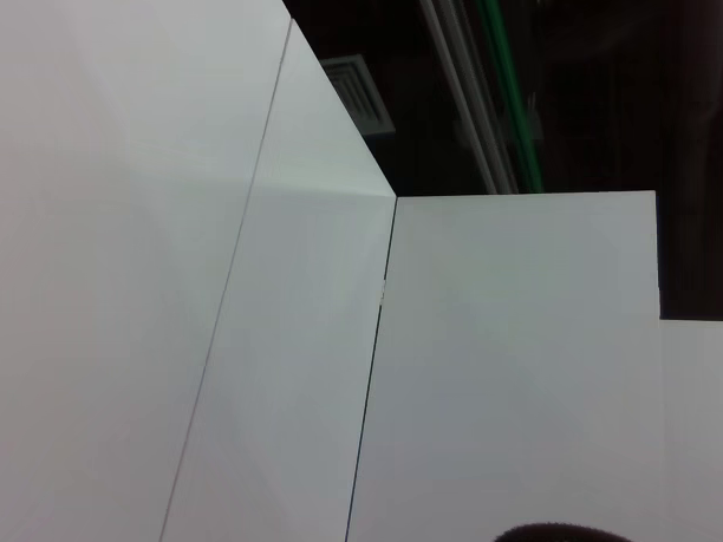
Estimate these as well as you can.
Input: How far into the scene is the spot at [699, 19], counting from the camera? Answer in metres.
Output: 2.577 m.
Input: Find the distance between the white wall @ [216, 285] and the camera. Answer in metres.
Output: 0.682 m.
